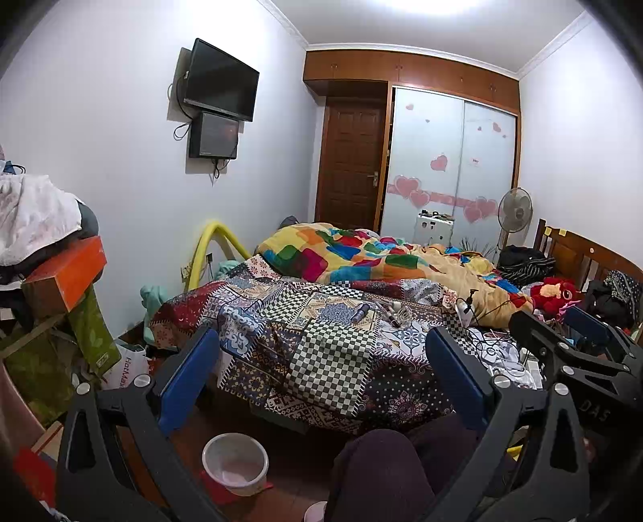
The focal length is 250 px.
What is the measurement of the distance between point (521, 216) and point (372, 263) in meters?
1.752

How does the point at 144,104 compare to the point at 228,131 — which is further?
the point at 228,131

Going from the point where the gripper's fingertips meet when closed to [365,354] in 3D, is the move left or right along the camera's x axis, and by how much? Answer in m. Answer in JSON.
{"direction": "right", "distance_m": 0.111}

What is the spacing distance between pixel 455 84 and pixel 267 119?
2032mm

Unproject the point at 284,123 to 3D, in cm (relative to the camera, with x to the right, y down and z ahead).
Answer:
(-38.9, -139.0, 225.2)

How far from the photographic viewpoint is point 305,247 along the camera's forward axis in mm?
1199

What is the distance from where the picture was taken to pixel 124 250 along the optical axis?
948 millimetres

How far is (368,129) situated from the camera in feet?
9.445

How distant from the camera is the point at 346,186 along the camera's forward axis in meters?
3.213

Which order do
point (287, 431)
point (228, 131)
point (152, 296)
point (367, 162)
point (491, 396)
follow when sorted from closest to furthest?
point (491, 396) < point (287, 431) < point (152, 296) < point (228, 131) < point (367, 162)

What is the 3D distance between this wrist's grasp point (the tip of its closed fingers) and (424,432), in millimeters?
488

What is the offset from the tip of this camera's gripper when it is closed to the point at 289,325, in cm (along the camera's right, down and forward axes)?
(-9.4, 15.3, 55.0)

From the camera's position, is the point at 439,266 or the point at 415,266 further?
the point at 439,266

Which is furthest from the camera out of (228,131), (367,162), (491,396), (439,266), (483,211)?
(367,162)

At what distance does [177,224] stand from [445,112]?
8.788 feet

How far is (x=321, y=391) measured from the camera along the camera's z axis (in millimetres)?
550

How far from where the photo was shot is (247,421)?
778mm

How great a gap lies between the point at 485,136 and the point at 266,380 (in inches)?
113.94

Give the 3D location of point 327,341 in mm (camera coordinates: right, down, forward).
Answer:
(14, 219, 626)

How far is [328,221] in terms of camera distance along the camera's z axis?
3441 mm

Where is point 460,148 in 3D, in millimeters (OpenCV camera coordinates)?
(1468, -1171, 2125)

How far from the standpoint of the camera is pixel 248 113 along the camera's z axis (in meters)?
1.530

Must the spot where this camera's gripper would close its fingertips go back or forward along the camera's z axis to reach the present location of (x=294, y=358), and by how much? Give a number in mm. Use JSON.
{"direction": "forward", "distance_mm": 462}

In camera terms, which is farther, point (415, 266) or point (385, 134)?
point (385, 134)

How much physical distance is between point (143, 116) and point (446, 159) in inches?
102.99

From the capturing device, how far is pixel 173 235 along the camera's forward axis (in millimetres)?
1272

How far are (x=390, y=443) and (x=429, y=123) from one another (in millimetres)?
2720
